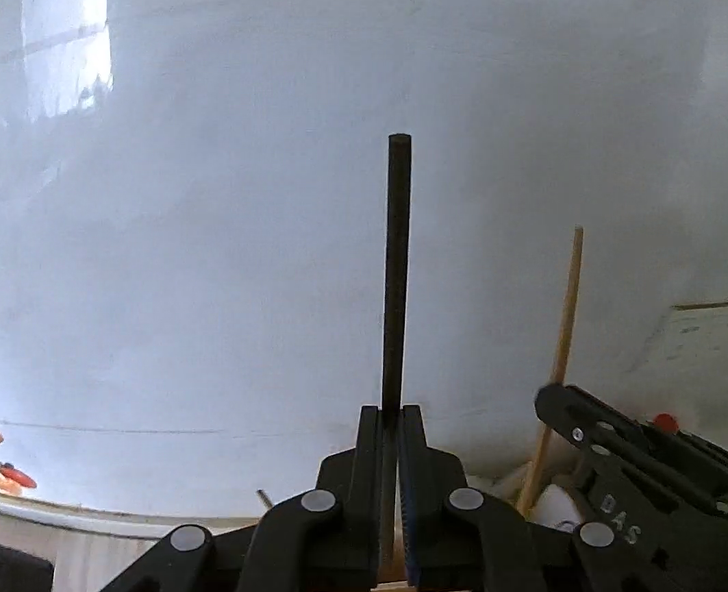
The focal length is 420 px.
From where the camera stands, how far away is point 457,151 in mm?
210

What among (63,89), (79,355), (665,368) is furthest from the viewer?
(665,368)

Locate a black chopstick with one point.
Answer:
(396, 266)

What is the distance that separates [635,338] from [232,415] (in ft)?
1.153

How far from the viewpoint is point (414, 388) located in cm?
31.7

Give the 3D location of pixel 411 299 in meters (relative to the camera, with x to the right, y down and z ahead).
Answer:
(0.030, 0.002, 0.265)

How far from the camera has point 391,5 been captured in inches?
6.35

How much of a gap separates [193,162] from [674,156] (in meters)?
0.299

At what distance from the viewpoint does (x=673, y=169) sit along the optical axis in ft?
0.738

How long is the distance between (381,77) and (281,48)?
50mm

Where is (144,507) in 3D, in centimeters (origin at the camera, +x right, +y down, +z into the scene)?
(-25.5, 23.6, 39.0)

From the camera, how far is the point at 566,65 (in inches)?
7.20

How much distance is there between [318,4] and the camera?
0.158 metres

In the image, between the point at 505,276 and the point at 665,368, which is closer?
the point at 505,276

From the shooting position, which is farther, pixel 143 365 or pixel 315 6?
pixel 143 365

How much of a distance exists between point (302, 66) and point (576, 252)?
0.205 metres

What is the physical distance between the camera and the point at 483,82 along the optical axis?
188 millimetres

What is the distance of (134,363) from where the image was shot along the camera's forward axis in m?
0.265
